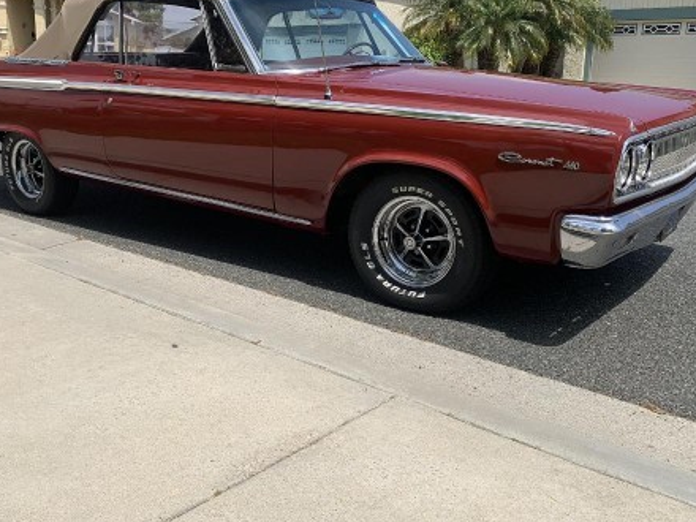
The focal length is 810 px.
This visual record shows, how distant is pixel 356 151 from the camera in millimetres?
4186

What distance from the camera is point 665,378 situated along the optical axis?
3593mm

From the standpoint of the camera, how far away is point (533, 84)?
435 cm

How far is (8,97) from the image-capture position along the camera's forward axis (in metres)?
5.99

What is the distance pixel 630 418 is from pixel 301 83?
237 centimetres

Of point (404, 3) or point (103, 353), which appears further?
point (404, 3)

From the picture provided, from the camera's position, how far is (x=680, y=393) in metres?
3.46

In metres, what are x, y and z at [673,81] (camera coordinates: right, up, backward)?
(9.41, 5.21, -23.89)

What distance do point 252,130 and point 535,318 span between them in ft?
6.08

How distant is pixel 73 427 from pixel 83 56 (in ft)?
11.3

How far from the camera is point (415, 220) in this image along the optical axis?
4.30 m

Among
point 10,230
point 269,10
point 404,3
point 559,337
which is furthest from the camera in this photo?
point 404,3

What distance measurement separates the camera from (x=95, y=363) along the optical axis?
3.50 m

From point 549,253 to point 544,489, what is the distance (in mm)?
1379

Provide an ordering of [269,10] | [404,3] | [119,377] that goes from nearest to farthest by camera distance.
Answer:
[119,377] < [269,10] < [404,3]

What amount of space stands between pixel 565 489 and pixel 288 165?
2.42m

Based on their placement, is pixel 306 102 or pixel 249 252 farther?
pixel 249 252

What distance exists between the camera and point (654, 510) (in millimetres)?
2600

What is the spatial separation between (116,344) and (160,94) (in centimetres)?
186

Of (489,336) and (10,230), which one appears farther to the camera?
(10,230)

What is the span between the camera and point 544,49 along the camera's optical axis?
2254 centimetres

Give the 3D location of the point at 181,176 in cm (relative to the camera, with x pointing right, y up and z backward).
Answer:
(-104, 53, -501)

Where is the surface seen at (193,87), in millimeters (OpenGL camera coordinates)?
(-914, 1027, -4772)
